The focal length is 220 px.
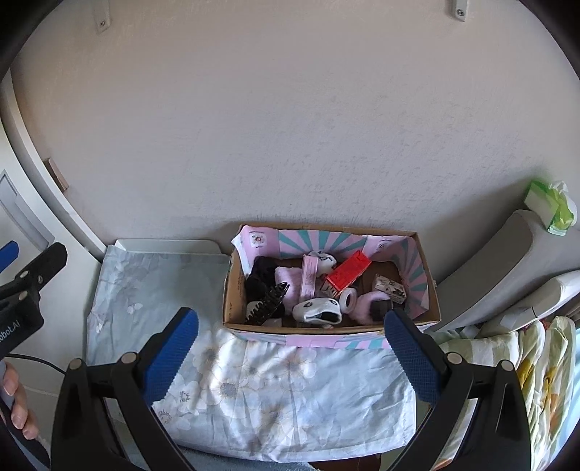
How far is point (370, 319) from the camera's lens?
12.53 inches

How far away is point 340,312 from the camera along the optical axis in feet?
1.108

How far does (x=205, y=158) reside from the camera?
259 millimetres

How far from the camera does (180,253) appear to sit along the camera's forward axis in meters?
0.423

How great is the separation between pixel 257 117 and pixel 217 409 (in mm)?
418

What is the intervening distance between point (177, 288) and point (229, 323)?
0.611 ft

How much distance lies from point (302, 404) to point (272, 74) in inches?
17.14

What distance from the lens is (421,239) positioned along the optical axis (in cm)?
38.9

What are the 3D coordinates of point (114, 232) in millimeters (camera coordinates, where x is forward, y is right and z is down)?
(358, -367, -23)

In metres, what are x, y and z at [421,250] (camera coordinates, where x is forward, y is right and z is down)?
(0.332, 0.223, 0.012)

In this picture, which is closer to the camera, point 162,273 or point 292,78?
point 292,78

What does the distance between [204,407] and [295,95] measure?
452 mm

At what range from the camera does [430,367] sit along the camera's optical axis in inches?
2.37

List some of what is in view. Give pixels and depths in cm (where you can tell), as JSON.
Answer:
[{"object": "red carton", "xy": [348, 271], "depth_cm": 33.7}, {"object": "tape roll", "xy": [349, 299], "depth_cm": 35.1}, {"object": "cardboard box", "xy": [231, 290], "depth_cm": 30.0}, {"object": "floral cloth", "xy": [276, 384], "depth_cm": 30.1}, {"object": "green tissue pack", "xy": [550, 207]}, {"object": "small printed card", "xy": [389, 288], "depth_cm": 35.2}]

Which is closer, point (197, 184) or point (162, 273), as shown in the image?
point (197, 184)

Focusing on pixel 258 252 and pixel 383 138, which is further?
pixel 258 252

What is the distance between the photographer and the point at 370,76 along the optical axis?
0.174m

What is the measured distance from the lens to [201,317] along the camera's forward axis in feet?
1.174
